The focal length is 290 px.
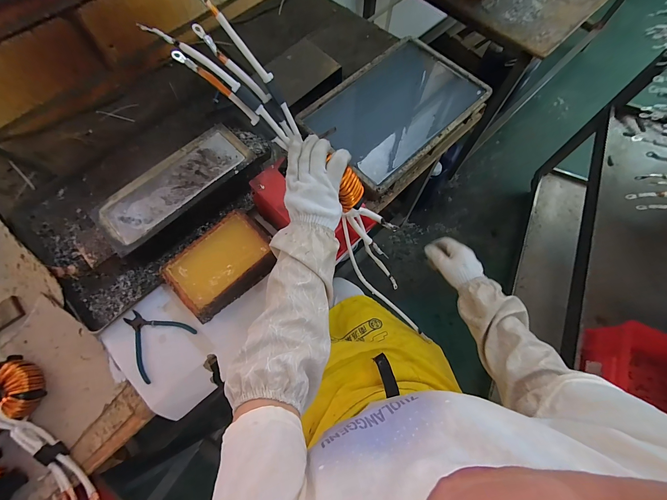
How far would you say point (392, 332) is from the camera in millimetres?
615

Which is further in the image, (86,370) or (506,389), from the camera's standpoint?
(86,370)

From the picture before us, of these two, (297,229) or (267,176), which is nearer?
(297,229)

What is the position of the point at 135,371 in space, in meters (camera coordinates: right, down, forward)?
(-0.386, 0.237, 0.560)

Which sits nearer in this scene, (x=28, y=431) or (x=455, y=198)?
(x=28, y=431)

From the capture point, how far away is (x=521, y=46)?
92.9 centimetres

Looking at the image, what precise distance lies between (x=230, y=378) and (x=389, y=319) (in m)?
0.413

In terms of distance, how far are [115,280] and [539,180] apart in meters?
1.788

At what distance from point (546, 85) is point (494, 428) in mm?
2286

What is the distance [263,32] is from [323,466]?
1.145m

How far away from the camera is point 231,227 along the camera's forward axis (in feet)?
1.978

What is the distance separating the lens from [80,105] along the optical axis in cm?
82.8

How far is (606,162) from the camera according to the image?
102.6cm

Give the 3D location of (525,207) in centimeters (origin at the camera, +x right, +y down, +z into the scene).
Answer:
(95.4, -21.2, 142.7)

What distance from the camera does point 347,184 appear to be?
1.486 ft

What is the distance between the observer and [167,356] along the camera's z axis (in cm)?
57.2

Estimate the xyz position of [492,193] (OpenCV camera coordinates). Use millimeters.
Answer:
(869, -310, 1569)

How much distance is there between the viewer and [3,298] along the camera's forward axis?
2.078ft

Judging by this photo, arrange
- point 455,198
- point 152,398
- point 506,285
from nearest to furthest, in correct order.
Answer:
point 152,398 → point 506,285 → point 455,198

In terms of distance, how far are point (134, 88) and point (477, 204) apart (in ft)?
5.139

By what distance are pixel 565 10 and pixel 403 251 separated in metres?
1.060

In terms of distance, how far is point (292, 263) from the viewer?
1.261 ft

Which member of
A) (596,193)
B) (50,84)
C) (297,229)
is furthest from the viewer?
(596,193)
